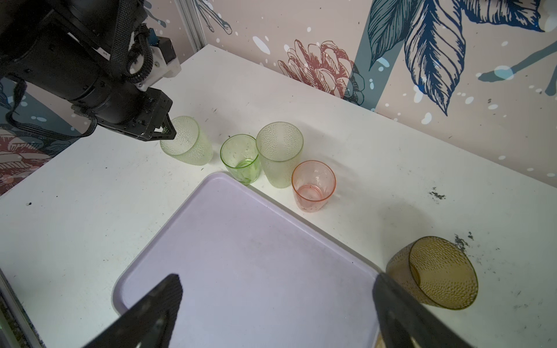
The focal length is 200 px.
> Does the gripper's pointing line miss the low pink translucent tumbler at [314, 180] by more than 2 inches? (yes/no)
Yes.
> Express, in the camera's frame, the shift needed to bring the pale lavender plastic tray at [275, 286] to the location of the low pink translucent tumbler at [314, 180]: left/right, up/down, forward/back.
Right by 3.0 inches, up by 6.3 inches, forward by 2.7 inches.
